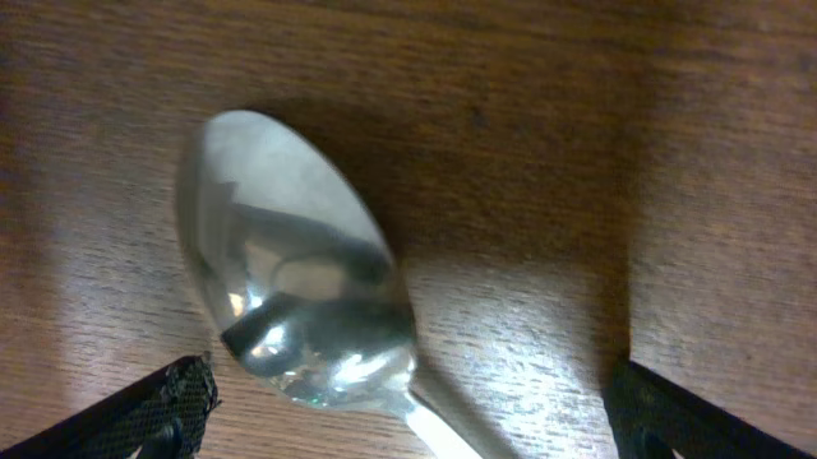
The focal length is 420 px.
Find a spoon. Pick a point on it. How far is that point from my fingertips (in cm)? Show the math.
Where the fingertips would meet: at (403, 380), depth ≈ 9.5 cm
Spoon: at (287, 255), depth ≈ 8.4 cm
Ahead = object depth - fingertip depth = 8.4 - 9.5 = -1.1 cm
Right of the fingertips ≈ -2.3 cm
Down from the fingertips ≈ -2.9 cm
Distance = √(ahead² + right² + down²) = √((-1.1)² + (-2.3)² + (-2.9)²) = 3.9 cm
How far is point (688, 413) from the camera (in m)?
0.068
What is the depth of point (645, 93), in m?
0.075
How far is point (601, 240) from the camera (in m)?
0.086
